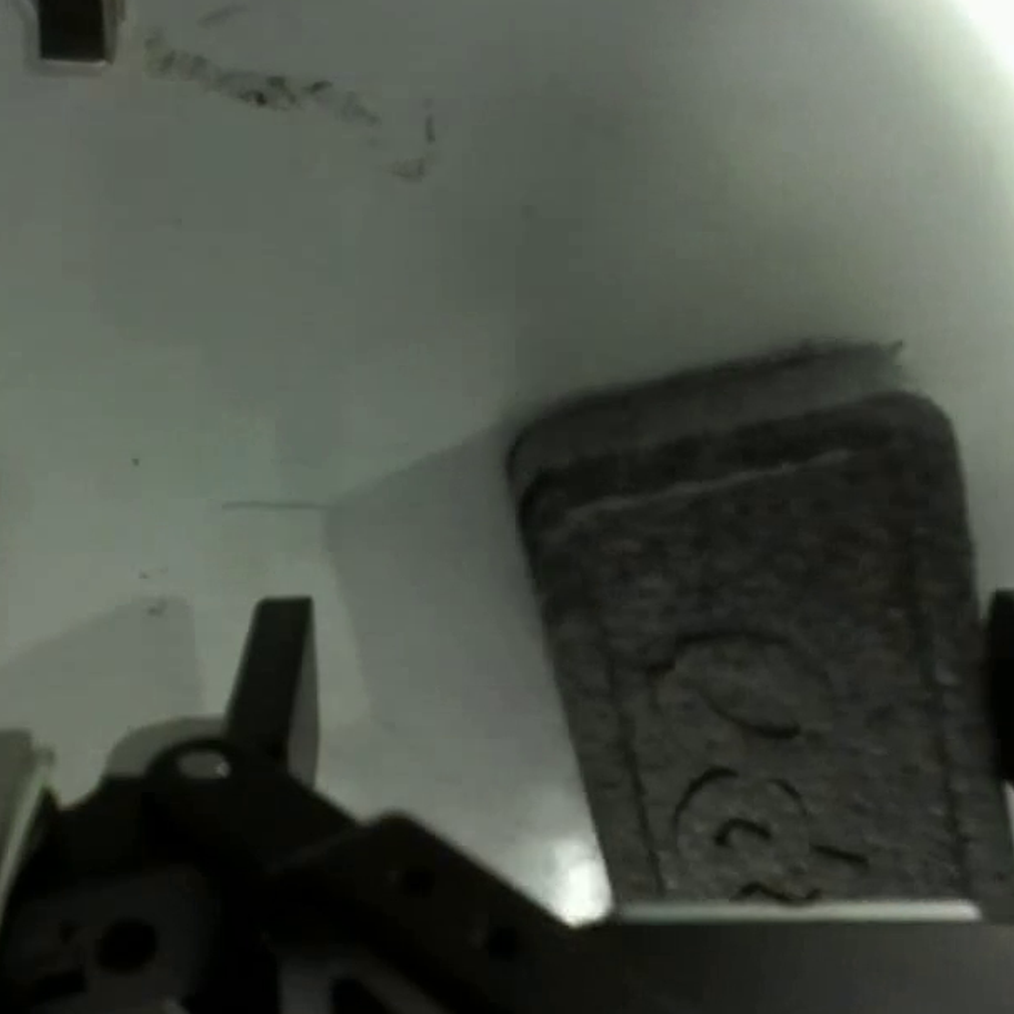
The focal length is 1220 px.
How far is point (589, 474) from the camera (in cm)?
14.7
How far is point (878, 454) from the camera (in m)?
0.138
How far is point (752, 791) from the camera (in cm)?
15.2
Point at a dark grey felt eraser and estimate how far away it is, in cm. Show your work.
Pixel: (742, 522)
Opposite edges: (560, 684), (977, 625)
Size in pixels = sqrt((977 - 560)^2 + (684 - 625)^2) = 421 px
Real size ≈ 4.9 cm
Depth = focal length * real size / size in pixels = 1220 * 4.9 / 421 = 14.2 cm
